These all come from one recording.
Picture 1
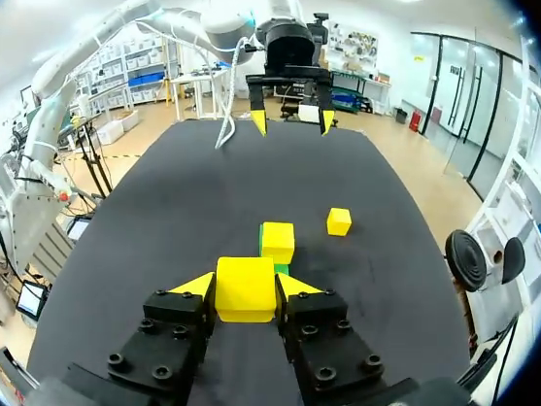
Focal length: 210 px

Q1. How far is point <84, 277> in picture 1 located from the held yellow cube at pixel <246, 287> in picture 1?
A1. 30.2 centimeters

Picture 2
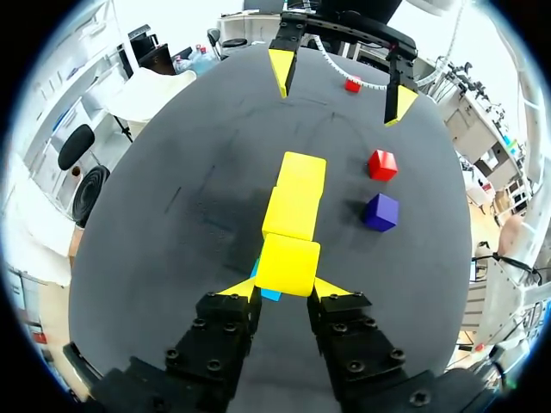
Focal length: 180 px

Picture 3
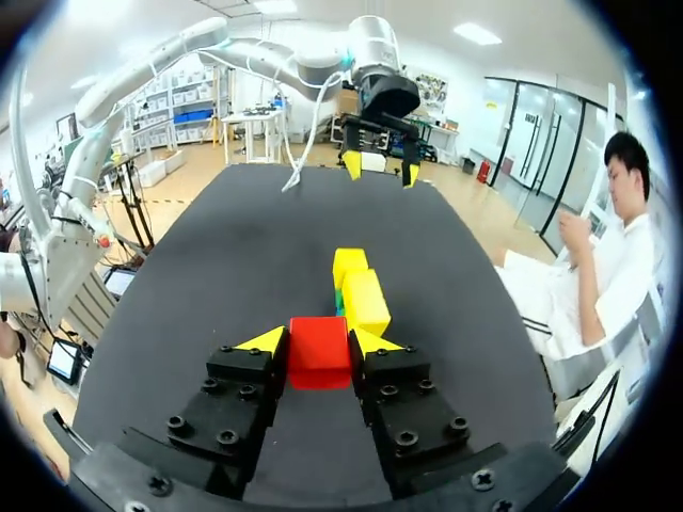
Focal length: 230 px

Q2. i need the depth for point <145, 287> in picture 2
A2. 16.2 centimeters

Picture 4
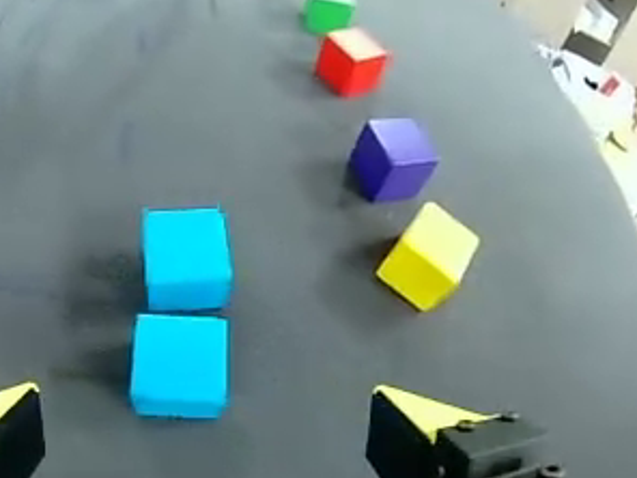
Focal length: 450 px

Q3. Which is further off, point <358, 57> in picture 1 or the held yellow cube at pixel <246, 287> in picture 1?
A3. Point <358, 57> in picture 1

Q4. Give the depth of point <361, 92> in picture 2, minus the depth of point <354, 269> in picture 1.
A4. 6.4 centimeters

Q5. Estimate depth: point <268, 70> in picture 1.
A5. 27.3 centimeters

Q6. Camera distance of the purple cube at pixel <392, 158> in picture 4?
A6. 21.6 centimeters

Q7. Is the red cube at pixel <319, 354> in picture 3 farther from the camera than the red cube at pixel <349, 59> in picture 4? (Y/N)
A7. N

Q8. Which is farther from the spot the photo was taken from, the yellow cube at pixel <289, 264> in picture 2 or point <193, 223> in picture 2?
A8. Point <193, 223> in picture 2

